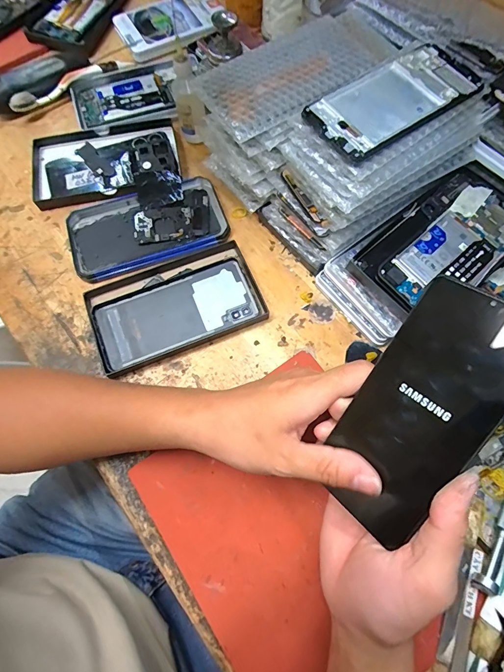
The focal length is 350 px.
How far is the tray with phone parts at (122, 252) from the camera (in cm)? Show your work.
Edges: (71, 252), (221, 206)
Physical size ≈ 18.2 cm
Size in pixels = √((221 − 71)² + (252 − 206)²) = 157 px
Depth = focal length × physical size ÷ size in pixels = 350 × 18.2 ÷ 157 = 40.6 cm
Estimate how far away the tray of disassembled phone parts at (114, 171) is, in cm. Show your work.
Edges: (32, 176), (178, 151)
Physical size ≈ 18.4 cm
Size in pixels = √((178 − 32)² + (176 − 151)²) = 148 px
Depth = focal length × physical size ÷ size in pixels = 350 × 18.4 ÷ 148 = 43.5 cm
